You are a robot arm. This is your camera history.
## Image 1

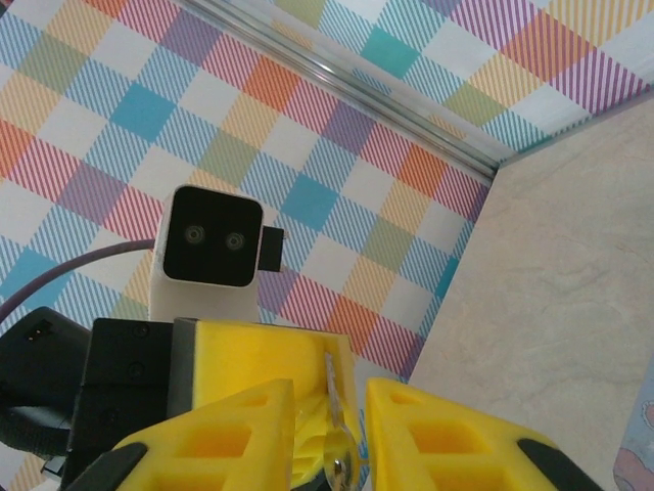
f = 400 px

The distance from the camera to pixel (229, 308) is 18.0 centimetres.
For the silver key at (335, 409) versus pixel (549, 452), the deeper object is the silver key at (335, 409).
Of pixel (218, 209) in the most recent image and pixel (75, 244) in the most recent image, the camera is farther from pixel (75, 244) in the most recent image.
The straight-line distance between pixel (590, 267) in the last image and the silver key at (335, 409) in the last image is 45.5 centimetres.
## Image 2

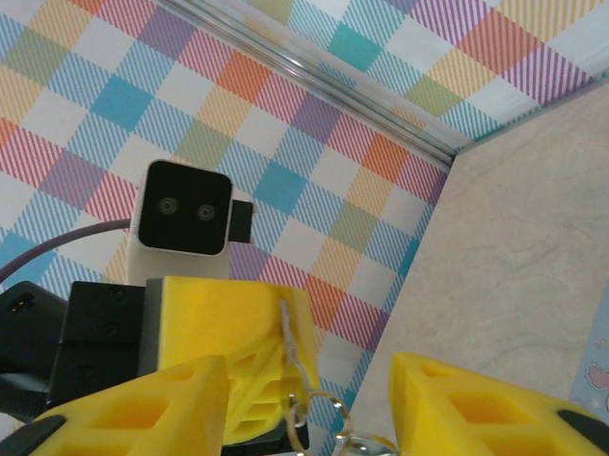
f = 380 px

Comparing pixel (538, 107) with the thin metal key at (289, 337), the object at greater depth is pixel (538, 107).
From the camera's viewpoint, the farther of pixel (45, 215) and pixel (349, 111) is pixel (349, 111).
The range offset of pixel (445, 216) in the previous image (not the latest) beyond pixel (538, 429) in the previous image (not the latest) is 42.9 centimetres.
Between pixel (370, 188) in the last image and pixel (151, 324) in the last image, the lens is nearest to pixel (151, 324) in the last image.
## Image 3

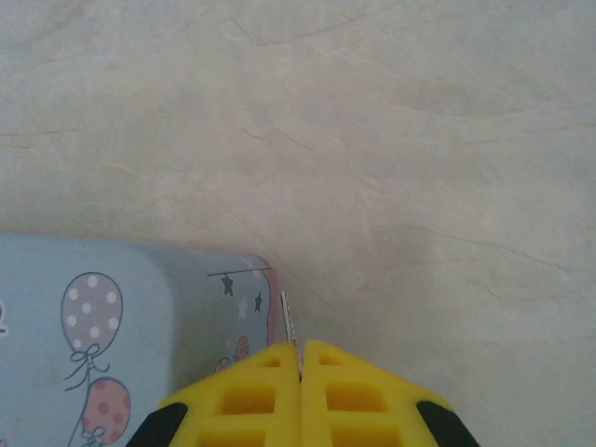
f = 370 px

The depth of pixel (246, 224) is 14.9 centimetres.
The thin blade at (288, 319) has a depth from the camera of 13.9 centimetres.
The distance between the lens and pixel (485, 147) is 12.9 centimetres.
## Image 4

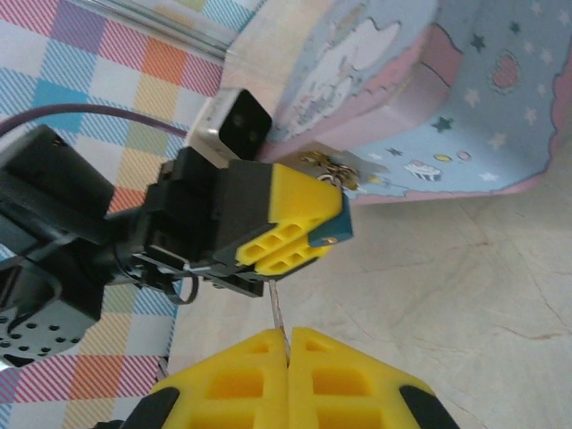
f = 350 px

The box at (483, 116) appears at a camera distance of 12.7 centimetres.
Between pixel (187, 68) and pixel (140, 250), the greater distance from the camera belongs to pixel (187, 68).
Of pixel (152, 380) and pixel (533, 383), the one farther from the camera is pixel (152, 380).
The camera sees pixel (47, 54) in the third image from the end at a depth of 71.6 centimetres.
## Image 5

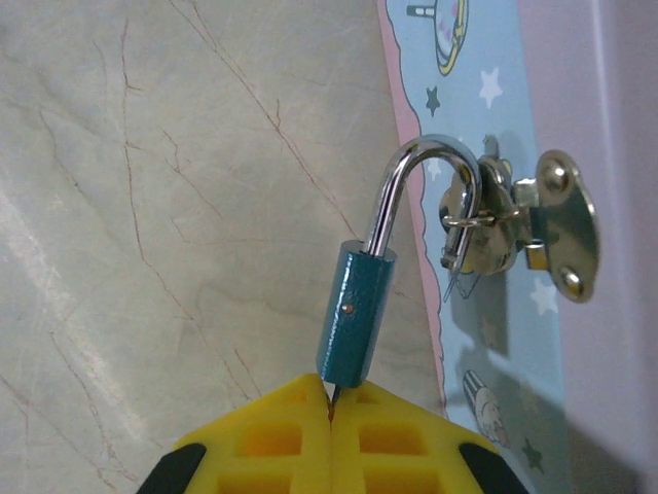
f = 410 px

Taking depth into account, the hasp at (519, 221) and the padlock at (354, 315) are 3.2 centimetres apart.
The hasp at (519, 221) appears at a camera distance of 6.6 centimetres.
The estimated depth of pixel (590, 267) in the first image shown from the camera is 44.3 centimetres.
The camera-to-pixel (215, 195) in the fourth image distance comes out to 20.6 centimetres.
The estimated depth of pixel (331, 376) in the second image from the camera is 75.8 centimetres.
